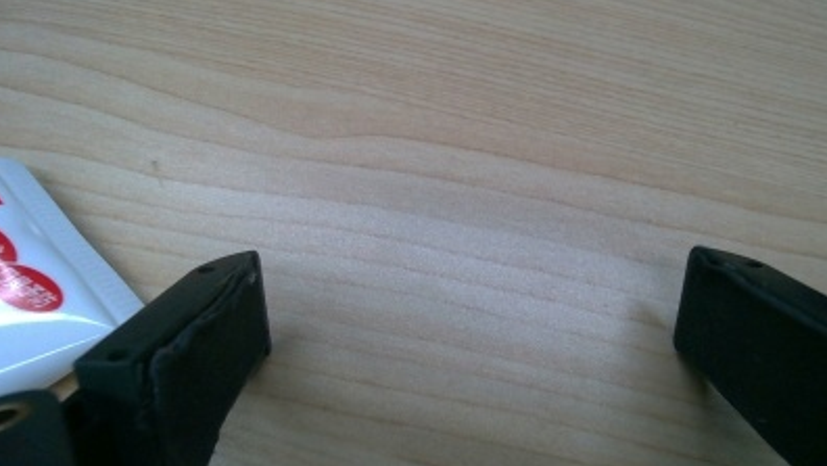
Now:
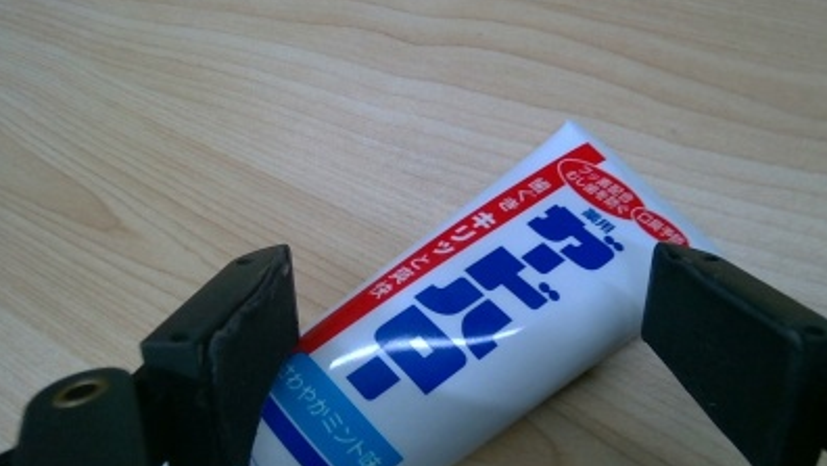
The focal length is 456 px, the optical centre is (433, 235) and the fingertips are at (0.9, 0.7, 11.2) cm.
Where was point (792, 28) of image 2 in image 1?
[316, 45]
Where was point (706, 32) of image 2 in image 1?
[230, 52]
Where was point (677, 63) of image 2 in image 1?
[187, 87]
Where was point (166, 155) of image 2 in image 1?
out of view
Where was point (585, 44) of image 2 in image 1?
[91, 72]
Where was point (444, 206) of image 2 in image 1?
out of view
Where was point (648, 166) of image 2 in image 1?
[111, 206]
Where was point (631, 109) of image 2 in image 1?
[116, 141]
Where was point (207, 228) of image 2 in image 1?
out of view
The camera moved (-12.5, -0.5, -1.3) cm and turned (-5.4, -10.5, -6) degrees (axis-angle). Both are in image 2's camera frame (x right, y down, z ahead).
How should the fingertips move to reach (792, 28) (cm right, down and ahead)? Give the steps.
Match in image 1: (316, 45)
Lens distortion: small
Without the rotation = (316, 45) rotated by (5.4, 10.5, 6) degrees = (422, -9)
Disparity in x = 422 - 792 = -370 px
Pixels from centre = 422 - 433 = -11 px
Depth = (focal length · move right - pixels from centre · move ahead) / disparity = (456 · (-12.5) - (-11) · (-1.3)) / (-370) = (-5700 - 14.3) / (-370) = -5714.3 / (-370) = 15.4 cm
Right of the camera ≈ 12.3 cm
Down from the camera ≈ -7.1 cm
Offset = (right, down, depth) - fingertips = (12.3, -7.1, 15.4) - (0.9, 0.7, 11.2) = (11.4, -7.8, 4.2) cm
Between the fingers? no
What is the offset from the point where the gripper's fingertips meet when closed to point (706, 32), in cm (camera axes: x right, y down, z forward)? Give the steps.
Match in image 1: (230, 52)
Lens distortion: small
Without the rotation = (230, 52) rotated by (5.4, 10.5, 6) degrees = (339, -3)
Disparity in x = 339 - 706 = -367 px
Pixels from centre = 339 - 433 = -94 px
Depth = (focal length · move right - pixels from centre · move ahead) / disparity = (456 · (-12.5) - (-94) · (-1.3)) / (-367) = (-5700 - 122.2) / (-367) = -5822.2 / (-367) = 15.9 cm
Right of the camera = (x - centre x) · depth / focal length = (706 - 433) · 15.9 / 456 = 9.5 cm
Down from the camera = (y - centre y) · depth / focal length = (32 - 235) · 15.9 / 456 = -7.1 cm
Offset = (right, down, depth) - fingertips = (9.5, -7.1, 15.9) - (0.9, 0.7, 11.2) = (8.6, -7.8, 4.7) cm
Between the fingers? no
